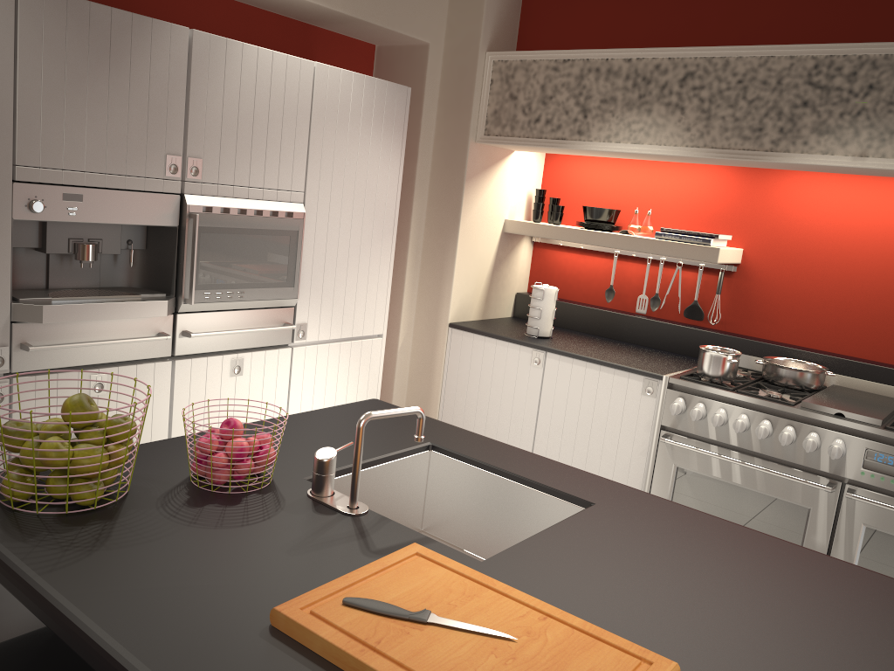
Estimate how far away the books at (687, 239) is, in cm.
429.3
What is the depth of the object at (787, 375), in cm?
390.5
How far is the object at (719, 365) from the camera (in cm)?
381.5
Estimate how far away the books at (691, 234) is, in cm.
429.3
